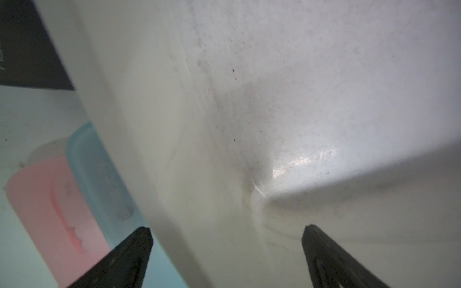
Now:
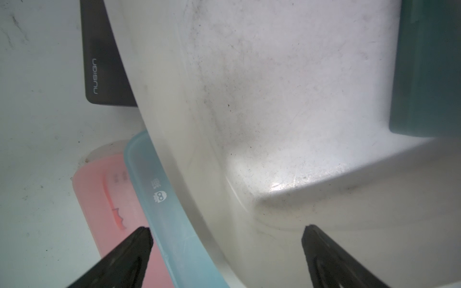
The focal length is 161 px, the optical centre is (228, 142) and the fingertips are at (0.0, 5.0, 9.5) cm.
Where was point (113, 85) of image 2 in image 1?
[31, 56]
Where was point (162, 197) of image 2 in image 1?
[127, 213]
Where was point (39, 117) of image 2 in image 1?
out of view
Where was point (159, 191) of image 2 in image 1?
[123, 205]
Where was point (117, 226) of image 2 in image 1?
[75, 249]
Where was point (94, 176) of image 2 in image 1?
[36, 185]
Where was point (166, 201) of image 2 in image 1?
[134, 220]
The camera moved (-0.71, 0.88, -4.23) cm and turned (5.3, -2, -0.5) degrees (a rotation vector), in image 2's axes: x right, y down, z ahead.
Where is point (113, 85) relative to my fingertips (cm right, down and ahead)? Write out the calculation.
Same point in image 1: (31, 56)
Lens distortion: small
With the camera's turn undone = (31, 56) rotated by (-5.3, 2, 0.5) degrees = (53, 76)
Parallax in x = 53 - 113 = -60 px
Pixels from centre = 53 - 228 = -175 px
Depth = (focal length × move right - pixels from centre × move ahead) / parallax = (161 × (-0.71) - (-175) × (-4.23)) / (-60) = (-114.31 - 740.25) / (-60) = -854.56 / (-60) = 14.2 cm
Right of the camera ≈ -10.2 cm
Down from the camera ≈ -4.7 cm
From the fingertips = (right, down, depth) - fingertips = (-10.2, -4.7, 14.2) - (0.0, 5.0, 9.5) = (-10.2, -9.7, 4.7) cm
Between the fingers? no
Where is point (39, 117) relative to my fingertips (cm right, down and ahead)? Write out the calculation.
Same point in image 1: out of view, so can't triangulate
Estimated depth ≈ 16.6 cm
Right of the camera ≈ -19.6 cm
Down from the camera ≈ -2.4 cm
From the fingertips = (right, down, depth) - fingertips = (-19.6, -2.4, 16.6) - (0.0, 5.0, 9.5) = (-19.6, -7.4, 7.1) cm
Between the fingers? no
